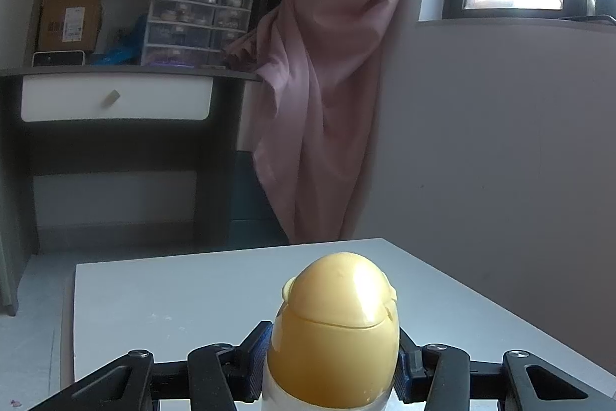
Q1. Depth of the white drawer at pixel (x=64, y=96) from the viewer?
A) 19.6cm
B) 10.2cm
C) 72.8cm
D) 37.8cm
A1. C

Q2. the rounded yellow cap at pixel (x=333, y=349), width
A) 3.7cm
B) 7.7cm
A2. A

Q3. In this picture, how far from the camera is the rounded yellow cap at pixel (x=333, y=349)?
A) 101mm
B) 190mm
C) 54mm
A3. A

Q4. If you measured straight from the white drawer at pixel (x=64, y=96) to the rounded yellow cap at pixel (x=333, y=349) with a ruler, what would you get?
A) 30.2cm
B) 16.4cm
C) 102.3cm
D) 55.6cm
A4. C

